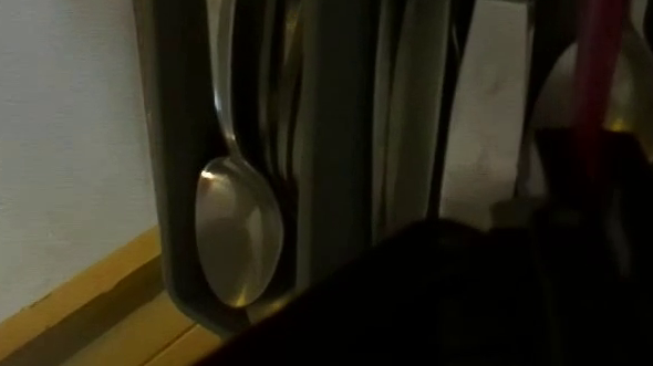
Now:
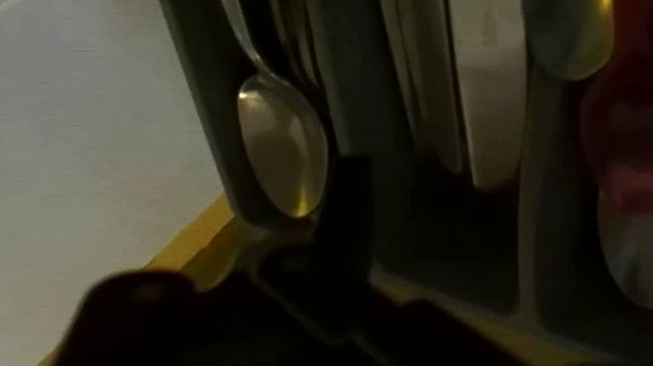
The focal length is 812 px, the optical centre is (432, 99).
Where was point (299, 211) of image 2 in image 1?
[236, 302]
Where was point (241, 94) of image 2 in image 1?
[206, 173]
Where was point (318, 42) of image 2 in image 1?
[303, 143]
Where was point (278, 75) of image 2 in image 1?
[250, 163]
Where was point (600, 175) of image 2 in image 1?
hidden
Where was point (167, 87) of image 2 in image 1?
[98, 108]
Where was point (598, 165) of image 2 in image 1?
hidden
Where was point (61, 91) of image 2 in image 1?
out of view
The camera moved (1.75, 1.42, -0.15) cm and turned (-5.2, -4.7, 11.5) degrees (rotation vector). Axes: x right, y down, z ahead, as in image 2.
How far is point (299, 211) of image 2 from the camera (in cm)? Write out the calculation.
In image 1: (236, 302)
Lens distortion: small
With the camera's turn undone = (236, 302) rotated by (5.2, 4.7, -11.5) degrees = (343, 250)
Shift in x = 343 − 299 = 44 px
Pixels from centre = 343 − 432 = -89 px
Depth = (focal length × move right − pixels from centre × move ahead) ÷ shift = (812 × 1.75 − (-89) × (-0.15)) ÷ 44 = (1421 − 13.35) ÷ 44 = 1407.65 ÷ 44 = 32.0 cm
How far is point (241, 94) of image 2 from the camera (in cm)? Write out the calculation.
In image 1: (206, 173)
Lens distortion: small
With the camera's turn undone = (206, 173) rotated by (5.2, 4.7, -11.5) degrees = (289, 135)
Shift in x = 289 − 241 = 48 px
Pixels from centre = 289 − 432 = -143 px
Depth = (focal length × move right − pixels from centre × move ahead) ÷ shift = (812 × 1.75 − (-143) × (-0.15)) ÷ 48 = (1421 − 21.45) ÷ 48 = 1399.55 ÷ 48 = 29.2 cm
